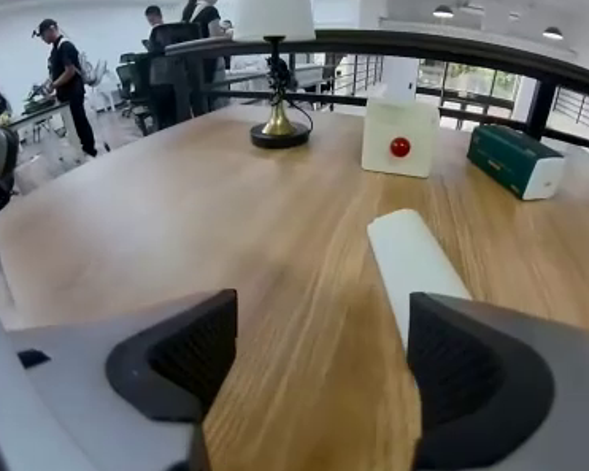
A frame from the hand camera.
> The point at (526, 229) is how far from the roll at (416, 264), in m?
Just about 0.204 m.
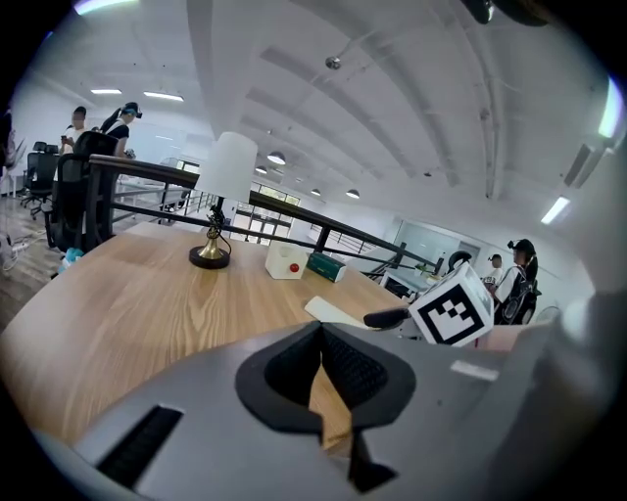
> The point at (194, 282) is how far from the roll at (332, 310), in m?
Just about 0.358 m.
